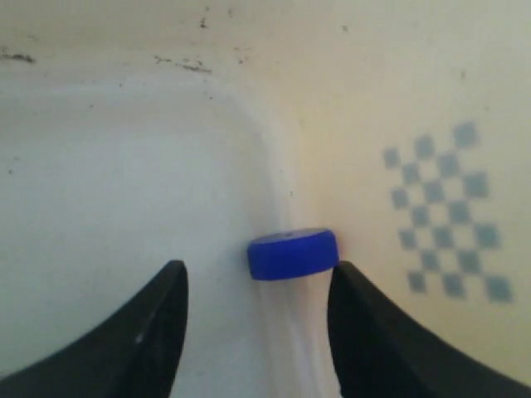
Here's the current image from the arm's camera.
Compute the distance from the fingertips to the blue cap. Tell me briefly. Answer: Around 0.027 m to the blue cap.
